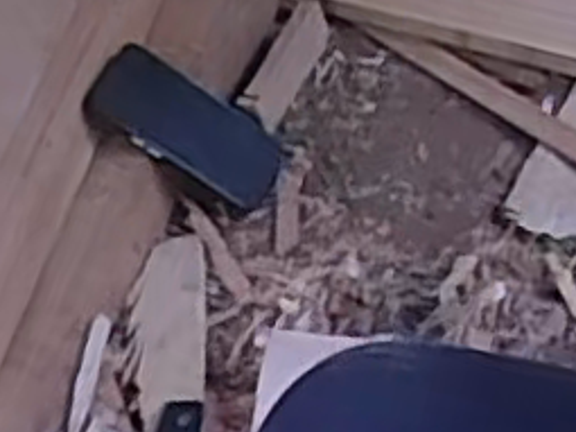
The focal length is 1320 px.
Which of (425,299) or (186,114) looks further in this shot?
(186,114)

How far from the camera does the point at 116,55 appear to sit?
41.30 inches

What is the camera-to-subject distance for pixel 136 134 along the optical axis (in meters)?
1.03

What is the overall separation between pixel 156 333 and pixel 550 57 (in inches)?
15.06

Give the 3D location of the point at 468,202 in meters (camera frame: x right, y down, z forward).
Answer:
(0.139, -0.011, 1.014)

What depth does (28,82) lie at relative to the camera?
3.113 ft

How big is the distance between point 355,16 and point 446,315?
1.109ft

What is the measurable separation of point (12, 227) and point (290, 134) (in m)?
0.26

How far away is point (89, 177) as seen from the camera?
1.01 m

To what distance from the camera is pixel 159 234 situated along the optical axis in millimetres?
1025

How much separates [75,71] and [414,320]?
311 mm

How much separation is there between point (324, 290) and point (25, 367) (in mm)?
214

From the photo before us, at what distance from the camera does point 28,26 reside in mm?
955

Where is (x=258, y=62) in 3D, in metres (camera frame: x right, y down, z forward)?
(-0.022, -0.127, 1.116)

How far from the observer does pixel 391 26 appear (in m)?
1.14

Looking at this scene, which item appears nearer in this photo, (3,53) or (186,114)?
(3,53)

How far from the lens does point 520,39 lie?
1.09 metres

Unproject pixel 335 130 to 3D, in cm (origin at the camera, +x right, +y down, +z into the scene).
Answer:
(4.0, -7.0, 108.6)

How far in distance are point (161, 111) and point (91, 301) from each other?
0.529 ft

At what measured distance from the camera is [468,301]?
0.91 meters
